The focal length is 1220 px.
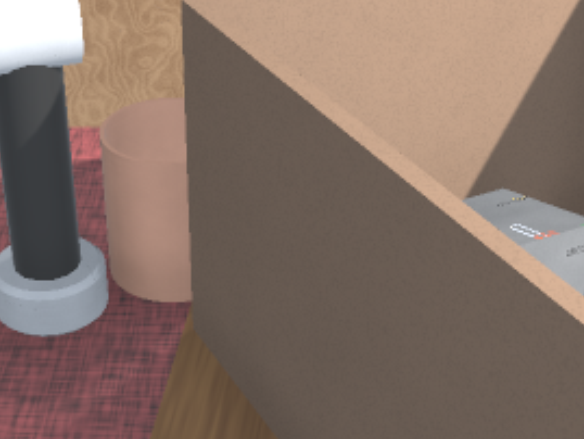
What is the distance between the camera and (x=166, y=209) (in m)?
0.75

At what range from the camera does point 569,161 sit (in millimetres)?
844

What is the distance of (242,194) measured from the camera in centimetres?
64.1

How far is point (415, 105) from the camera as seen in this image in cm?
75.3

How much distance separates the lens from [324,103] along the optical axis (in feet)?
1.79

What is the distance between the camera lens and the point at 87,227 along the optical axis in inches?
34.26

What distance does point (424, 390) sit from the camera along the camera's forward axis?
1.698ft
